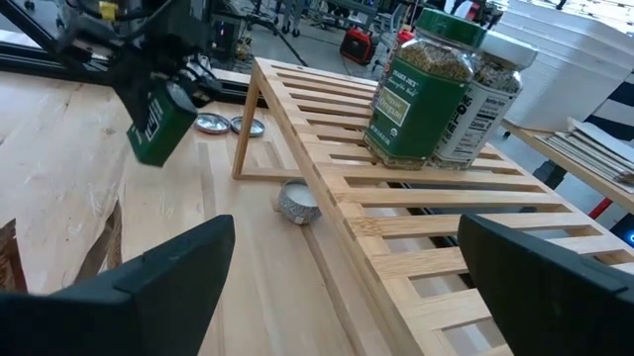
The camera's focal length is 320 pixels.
Subtracting the depth of the spot at (69, 50) from that of the spot at (616, 191) gives 47.0 centimeters.
distance from the spot at (31, 17) to the spot at (278, 198) is roughly 46.9 centimeters
The spot at (278, 198) sits 42.5 centimeters from the camera.
